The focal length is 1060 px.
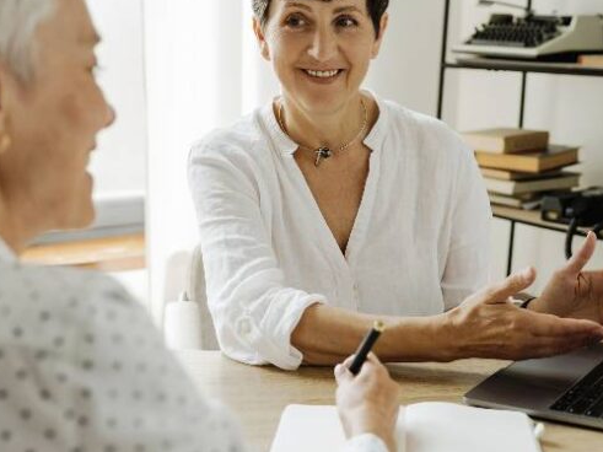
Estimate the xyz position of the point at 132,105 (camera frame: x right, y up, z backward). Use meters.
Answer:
(-0.61, 0.43, -3.82)

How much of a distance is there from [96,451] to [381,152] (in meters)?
1.29

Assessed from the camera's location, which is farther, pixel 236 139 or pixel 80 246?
pixel 80 246

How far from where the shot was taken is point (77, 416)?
0.72m

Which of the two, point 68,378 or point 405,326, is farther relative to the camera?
point 405,326

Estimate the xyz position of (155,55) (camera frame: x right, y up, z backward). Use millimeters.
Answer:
(-403, 469, -2949)

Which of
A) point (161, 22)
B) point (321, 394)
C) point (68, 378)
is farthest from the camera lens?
point (161, 22)

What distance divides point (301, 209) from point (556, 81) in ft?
5.27

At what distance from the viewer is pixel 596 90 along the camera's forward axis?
10.1 feet

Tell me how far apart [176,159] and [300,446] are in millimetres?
1892

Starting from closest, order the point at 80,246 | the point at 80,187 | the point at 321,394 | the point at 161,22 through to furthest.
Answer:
the point at 80,187 → the point at 321,394 → the point at 161,22 → the point at 80,246

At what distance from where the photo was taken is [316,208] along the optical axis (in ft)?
6.05

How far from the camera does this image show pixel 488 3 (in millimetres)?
2866

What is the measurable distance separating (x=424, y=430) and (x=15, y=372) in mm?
649

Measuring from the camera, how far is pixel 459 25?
3.42 metres

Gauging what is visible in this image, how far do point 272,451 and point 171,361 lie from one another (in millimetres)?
451

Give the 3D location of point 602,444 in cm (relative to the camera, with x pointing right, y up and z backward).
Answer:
(36, -26, -125)

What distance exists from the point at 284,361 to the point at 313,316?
77 millimetres

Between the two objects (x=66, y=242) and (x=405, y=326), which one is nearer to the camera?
(x=405, y=326)

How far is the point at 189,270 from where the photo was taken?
2107 millimetres

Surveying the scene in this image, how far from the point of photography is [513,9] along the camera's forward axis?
3.30 m

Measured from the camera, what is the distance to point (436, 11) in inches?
127

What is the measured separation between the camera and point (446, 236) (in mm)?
1945
